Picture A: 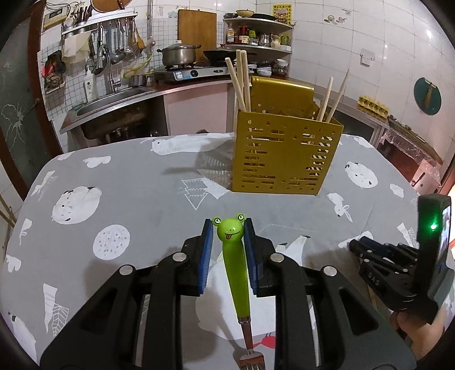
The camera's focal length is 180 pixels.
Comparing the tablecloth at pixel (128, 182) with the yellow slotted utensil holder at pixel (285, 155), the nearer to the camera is the yellow slotted utensil holder.
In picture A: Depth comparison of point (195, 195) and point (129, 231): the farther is point (195, 195).
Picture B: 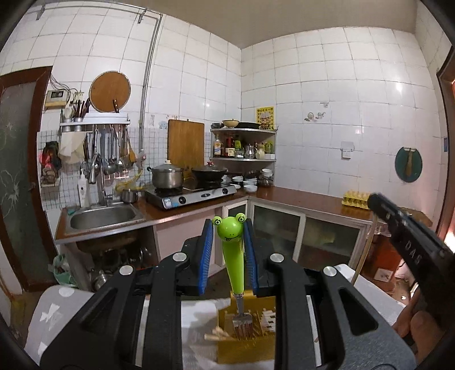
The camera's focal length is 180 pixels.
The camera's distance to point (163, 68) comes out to 54 inches.
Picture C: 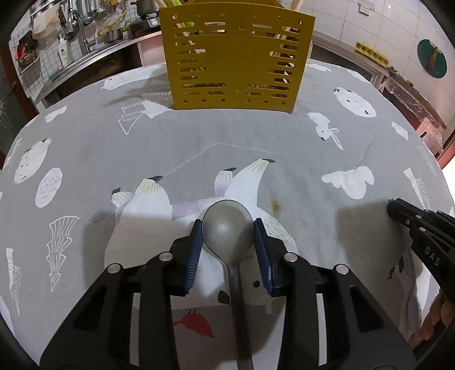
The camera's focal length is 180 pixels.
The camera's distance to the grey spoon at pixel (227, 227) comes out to 5 inches.
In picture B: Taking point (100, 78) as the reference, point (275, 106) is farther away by 38 inches.
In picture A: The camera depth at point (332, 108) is 9 inches.
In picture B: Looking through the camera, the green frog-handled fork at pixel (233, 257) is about 5 inches away.
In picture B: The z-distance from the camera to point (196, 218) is 49 inches.
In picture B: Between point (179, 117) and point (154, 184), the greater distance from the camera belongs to point (179, 117).
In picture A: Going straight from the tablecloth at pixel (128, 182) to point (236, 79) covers 10 inches.
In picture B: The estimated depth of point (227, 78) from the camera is 78 inches.
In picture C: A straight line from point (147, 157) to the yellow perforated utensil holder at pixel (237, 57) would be 5 inches long.
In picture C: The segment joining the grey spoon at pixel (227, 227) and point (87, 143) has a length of 8 inches.
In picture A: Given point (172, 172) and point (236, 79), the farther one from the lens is point (172, 172).
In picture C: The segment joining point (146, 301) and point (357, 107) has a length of 14 inches.
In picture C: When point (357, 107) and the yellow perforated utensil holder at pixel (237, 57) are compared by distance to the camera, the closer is the yellow perforated utensil holder at pixel (237, 57).
